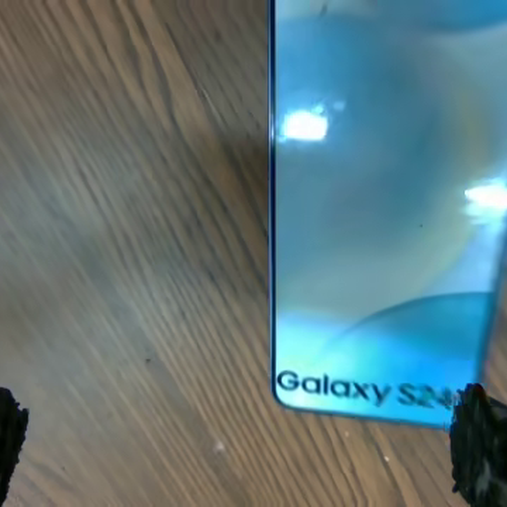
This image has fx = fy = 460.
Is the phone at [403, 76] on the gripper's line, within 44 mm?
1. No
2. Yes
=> 1
